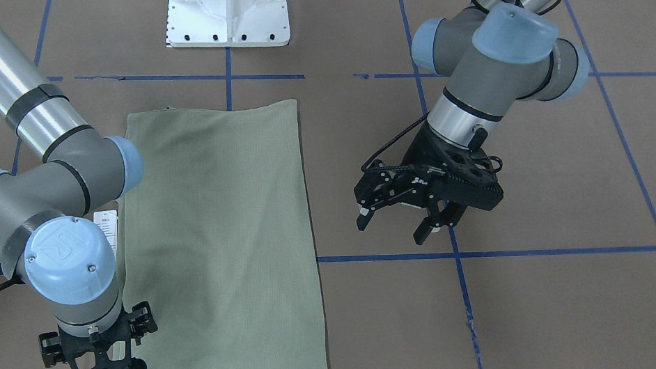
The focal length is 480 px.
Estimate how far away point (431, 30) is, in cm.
68.1
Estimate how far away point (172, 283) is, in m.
0.805
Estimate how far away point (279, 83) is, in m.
1.001
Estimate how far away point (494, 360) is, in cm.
78.3
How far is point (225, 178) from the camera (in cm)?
88.7
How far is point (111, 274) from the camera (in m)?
0.482
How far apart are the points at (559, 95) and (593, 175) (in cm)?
45.2
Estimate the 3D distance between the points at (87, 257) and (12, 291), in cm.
44.8
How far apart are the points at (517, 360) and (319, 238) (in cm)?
37.6
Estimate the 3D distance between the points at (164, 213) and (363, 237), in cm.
35.9
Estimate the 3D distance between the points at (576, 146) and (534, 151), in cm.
9.1
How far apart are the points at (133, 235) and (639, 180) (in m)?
0.973
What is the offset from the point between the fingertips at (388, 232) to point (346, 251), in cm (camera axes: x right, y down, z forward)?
-3.3, 4.4, 15.9
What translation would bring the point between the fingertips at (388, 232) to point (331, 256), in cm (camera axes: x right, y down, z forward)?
-6.1, 5.2, 15.4
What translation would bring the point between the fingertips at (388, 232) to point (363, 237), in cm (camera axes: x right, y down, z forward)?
0.0, 2.0, 17.5
